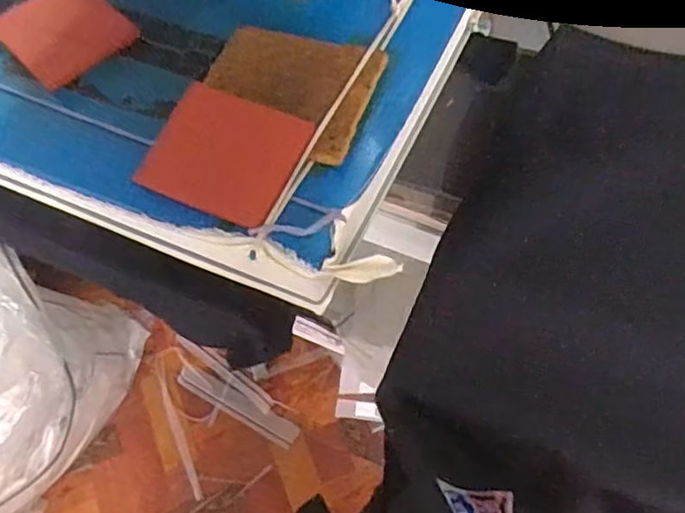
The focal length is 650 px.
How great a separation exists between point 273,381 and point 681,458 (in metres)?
1.057

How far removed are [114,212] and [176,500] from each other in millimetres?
1116

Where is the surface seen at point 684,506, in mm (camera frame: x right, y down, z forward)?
(242, 177, 461)

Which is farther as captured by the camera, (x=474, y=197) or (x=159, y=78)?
(x=474, y=197)

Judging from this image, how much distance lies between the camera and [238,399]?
1.444 metres

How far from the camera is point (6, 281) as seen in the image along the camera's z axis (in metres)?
1.030

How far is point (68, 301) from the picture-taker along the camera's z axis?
58.23 inches

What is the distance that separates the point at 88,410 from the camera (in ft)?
4.319

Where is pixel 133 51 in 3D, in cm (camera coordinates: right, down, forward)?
(-15.7, -15.4, 48.9)

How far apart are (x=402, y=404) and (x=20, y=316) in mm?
800

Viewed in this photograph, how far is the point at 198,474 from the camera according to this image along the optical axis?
1392 millimetres

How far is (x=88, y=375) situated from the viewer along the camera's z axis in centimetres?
132.2

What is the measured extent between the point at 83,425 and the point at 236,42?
1079mm

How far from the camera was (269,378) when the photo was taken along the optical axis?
1444mm

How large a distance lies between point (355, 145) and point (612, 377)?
0.278 metres

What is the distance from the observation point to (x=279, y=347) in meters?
0.533

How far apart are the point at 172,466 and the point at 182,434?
69 mm

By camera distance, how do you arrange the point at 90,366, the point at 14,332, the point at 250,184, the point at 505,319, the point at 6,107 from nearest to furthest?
the point at 250,184
the point at 6,107
the point at 505,319
the point at 14,332
the point at 90,366

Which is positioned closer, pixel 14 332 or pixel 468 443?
pixel 468 443

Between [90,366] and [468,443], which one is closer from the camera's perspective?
[468,443]

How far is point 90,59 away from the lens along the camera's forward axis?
484 millimetres

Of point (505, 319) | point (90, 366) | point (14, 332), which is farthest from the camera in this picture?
point (90, 366)

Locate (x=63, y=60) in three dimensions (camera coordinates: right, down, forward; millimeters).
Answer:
(-206, -146, 481)
